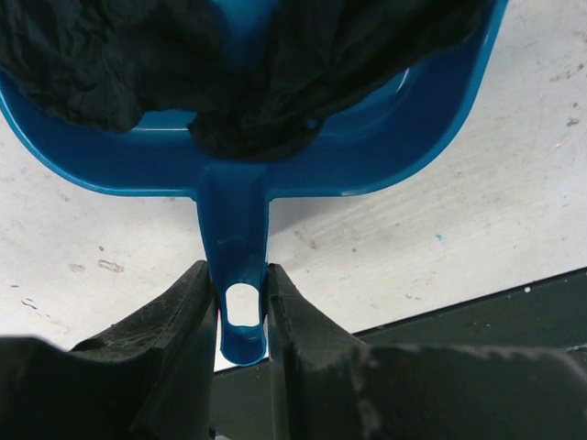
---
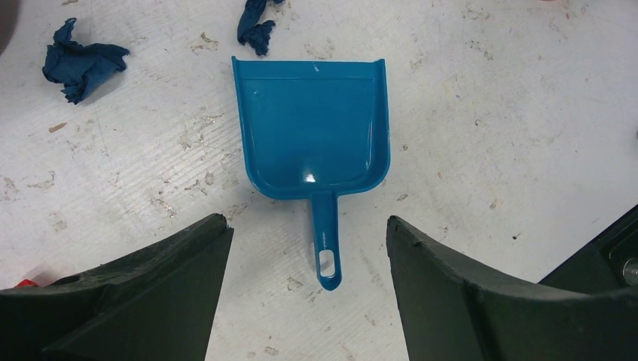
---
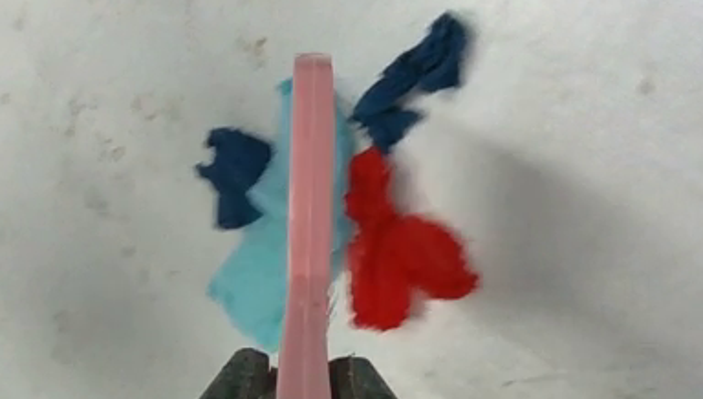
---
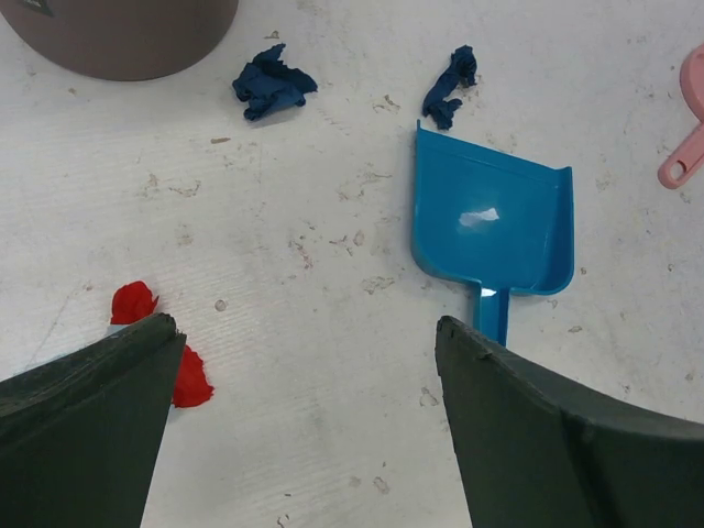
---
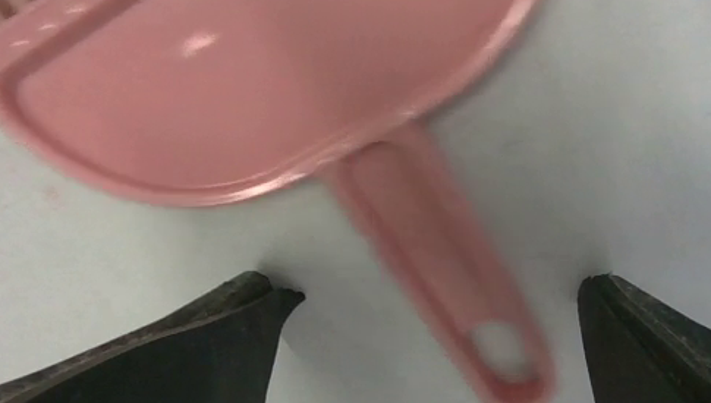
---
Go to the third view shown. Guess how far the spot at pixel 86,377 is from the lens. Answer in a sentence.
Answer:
The spot at pixel 86,377 is at a depth of 47 cm.
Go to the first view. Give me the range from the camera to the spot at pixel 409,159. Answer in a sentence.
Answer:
From where the picture was taken, the spot at pixel 409,159 is about 11 cm away.
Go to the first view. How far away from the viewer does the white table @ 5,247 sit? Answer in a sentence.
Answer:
Measured from the camera, the white table @ 5,247 is 17 cm away.
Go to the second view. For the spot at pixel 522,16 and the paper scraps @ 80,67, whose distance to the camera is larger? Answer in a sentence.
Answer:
Out of the spot at pixel 522,16 and the paper scraps @ 80,67, the one further from the camera is the spot at pixel 522,16.
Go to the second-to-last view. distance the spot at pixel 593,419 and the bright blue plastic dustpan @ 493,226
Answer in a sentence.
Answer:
Between the spot at pixel 593,419 and the bright blue plastic dustpan @ 493,226, the distance is 29 cm.
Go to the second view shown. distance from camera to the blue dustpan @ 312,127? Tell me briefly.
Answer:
The camera depth at the blue dustpan @ 312,127 is 27 cm.
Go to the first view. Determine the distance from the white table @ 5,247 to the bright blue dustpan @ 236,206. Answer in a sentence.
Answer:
Going straight from the white table @ 5,247 to the bright blue dustpan @ 236,206 covers 12 cm.
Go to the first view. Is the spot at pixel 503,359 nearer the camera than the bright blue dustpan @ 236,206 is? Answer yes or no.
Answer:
Yes
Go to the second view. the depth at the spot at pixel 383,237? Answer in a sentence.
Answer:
The camera depth at the spot at pixel 383,237 is 29 cm.
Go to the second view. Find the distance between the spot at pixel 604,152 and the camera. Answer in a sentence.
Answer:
The z-distance from the camera to the spot at pixel 604,152 is 34 cm.
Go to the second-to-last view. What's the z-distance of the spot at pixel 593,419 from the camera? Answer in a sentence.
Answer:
The camera is separated from the spot at pixel 593,419 by 7 cm.
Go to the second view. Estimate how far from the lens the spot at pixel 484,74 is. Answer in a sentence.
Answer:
The spot at pixel 484,74 is at a depth of 31 cm.
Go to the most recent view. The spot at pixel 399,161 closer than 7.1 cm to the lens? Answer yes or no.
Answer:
No
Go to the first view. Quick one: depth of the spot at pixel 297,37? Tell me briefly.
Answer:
The spot at pixel 297,37 sits 10 cm from the camera.
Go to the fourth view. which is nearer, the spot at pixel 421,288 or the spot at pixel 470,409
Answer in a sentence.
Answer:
In the depth comparison of the spot at pixel 421,288 and the spot at pixel 470,409, the closer one is the spot at pixel 470,409.
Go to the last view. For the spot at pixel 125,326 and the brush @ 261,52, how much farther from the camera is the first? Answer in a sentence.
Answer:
How much farther the spot at pixel 125,326 is than the brush @ 261,52 from the camera: 3 cm.
